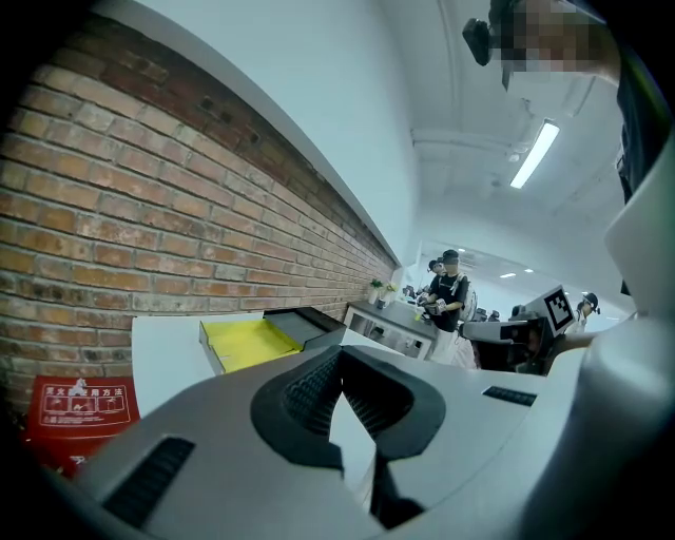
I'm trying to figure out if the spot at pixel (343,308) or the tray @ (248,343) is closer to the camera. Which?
The tray @ (248,343).
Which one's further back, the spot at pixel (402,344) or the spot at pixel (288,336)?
The spot at pixel (402,344).
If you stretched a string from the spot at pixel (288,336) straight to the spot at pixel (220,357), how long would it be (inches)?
About 7.4in.
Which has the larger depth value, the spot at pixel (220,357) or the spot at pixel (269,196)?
The spot at pixel (269,196).
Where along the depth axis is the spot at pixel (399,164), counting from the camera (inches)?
About 51.2in.
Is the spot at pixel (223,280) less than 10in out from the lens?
No.
